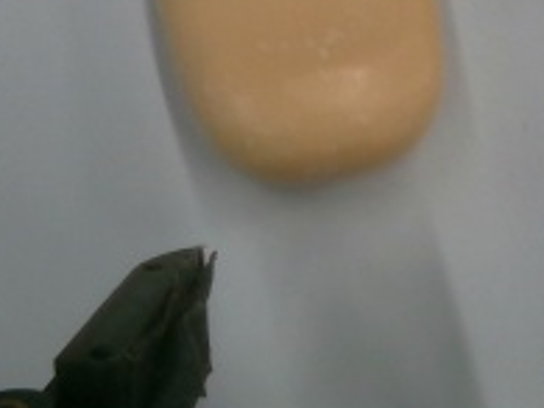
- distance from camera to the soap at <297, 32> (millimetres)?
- Around 117 millimetres.
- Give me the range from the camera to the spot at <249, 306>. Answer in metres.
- Roughly 0.144 metres.
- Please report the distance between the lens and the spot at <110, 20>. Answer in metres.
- Somewhere near 0.154 metres.
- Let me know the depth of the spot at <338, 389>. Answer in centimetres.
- Depth: 14.0 centimetres.
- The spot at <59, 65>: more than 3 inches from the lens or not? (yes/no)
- yes
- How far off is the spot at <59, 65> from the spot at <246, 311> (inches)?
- It's about 2.9 inches.
